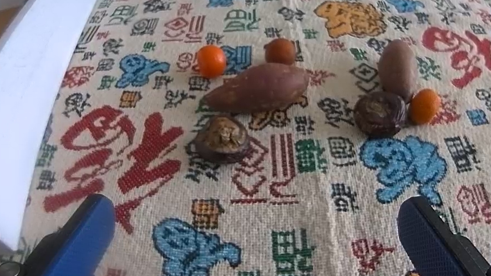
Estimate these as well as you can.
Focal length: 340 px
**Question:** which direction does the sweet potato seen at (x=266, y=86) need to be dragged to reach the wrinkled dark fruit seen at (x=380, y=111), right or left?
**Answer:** right

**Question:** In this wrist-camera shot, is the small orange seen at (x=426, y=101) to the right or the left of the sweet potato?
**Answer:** right

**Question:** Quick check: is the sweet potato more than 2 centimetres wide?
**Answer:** yes

